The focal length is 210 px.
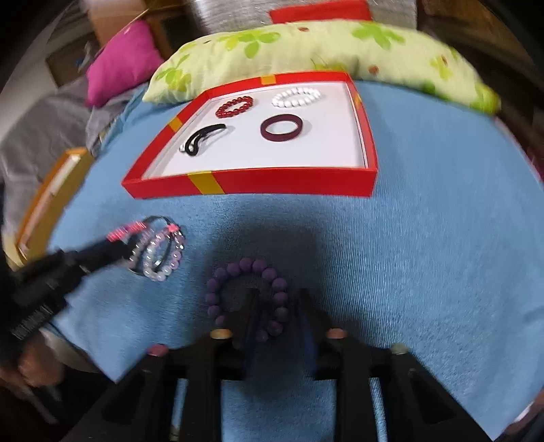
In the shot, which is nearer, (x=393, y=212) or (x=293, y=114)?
(x=393, y=212)

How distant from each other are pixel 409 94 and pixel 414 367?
0.404 m

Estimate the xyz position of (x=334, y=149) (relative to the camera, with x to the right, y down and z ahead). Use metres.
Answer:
(0.057, -0.088, 0.184)

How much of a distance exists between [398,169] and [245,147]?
15.8cm

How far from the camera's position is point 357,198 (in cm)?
15.5

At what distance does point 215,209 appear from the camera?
176 millimetres

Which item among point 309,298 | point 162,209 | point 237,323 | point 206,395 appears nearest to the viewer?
point 206,395

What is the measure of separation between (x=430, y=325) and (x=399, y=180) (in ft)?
0.401

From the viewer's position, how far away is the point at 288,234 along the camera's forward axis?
5.91 inches

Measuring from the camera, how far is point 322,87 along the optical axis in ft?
0.881

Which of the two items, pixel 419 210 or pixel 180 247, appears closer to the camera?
pixel 419 210

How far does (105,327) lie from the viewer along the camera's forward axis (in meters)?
0.150

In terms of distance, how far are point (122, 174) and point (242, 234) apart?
286 mm

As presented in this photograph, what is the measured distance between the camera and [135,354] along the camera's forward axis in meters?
0.134

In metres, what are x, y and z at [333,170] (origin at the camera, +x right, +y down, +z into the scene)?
(0.040, -0.048, 0.136)

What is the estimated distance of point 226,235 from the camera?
0.528 ft

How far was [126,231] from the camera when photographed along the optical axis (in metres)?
0.142
